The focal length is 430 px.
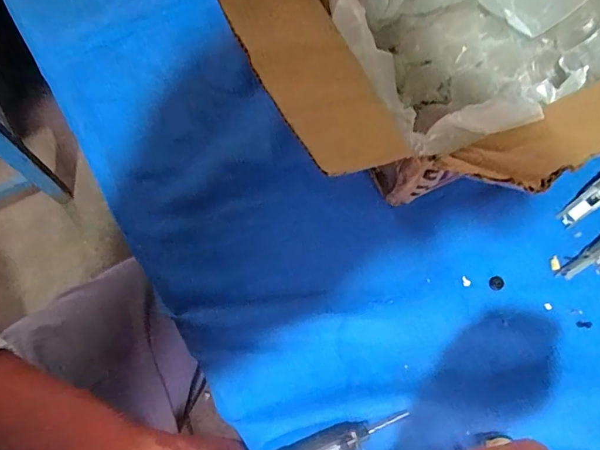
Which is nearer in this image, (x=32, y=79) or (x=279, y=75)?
(x=279, y=75)

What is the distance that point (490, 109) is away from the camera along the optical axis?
269mm

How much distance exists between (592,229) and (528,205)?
5.3cm

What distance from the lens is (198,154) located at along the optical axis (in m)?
0.381

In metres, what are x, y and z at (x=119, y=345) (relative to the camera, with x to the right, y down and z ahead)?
(-0.178, 0.120, 0.416)

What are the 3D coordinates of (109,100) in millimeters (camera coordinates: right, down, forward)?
(-175, -114, 397)

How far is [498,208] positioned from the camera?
362 mm

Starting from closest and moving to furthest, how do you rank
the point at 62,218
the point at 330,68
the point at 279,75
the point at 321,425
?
the point at 279,75 < the point at 330,68 < the point at 321,425 < the point at 62,218

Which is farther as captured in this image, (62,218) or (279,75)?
(62,218)

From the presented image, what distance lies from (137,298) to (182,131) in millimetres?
178

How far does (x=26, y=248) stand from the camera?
3.292ft

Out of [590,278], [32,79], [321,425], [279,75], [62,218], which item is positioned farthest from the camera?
[32,79]

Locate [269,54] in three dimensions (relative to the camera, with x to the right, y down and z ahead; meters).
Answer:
(-0.018, -0.097, 0.251)

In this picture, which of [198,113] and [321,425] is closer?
[321,425]

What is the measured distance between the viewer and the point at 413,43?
0.379m

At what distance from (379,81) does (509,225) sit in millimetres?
166

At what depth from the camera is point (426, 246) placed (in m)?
0.353

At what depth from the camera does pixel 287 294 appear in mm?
341

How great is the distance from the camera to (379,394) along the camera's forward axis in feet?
1.030

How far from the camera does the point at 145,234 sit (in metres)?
0.354

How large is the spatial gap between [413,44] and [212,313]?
0.280m

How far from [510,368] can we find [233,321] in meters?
0.211

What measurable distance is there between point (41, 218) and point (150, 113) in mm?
781
